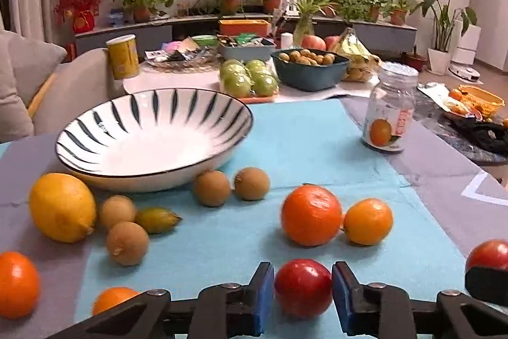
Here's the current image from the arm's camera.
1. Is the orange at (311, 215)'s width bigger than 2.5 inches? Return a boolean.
False
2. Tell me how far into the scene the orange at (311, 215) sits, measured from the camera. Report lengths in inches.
8.0 inches from the camera.
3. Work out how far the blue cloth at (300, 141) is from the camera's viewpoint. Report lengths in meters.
0.342 meters or so.
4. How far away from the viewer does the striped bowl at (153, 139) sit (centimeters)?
31.3 centimeters or so.
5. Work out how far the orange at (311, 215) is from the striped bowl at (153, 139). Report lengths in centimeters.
They're about 19.9 centimeters apart.
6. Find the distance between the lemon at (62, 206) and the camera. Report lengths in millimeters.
Looks like 176 millimeters.
